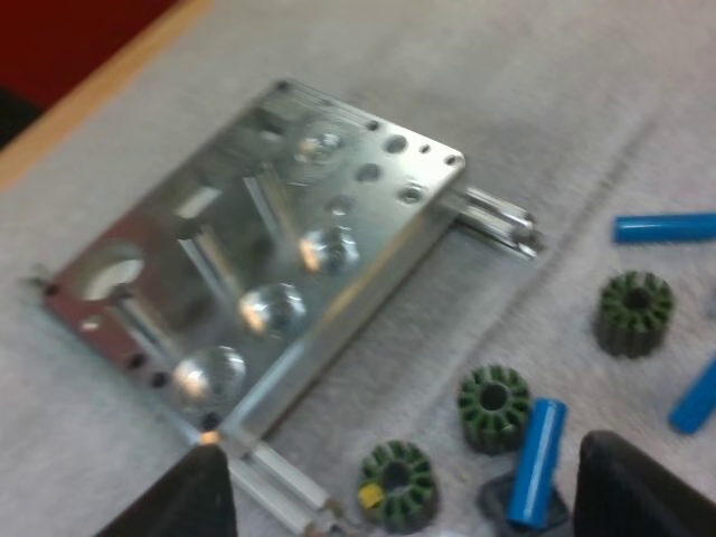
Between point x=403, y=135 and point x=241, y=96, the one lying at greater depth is point x=241, y=96.
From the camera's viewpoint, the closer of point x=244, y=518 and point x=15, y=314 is point x=244, y=518.
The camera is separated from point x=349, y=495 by 39.6 cm.
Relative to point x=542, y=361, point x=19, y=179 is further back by 20.0 cm.
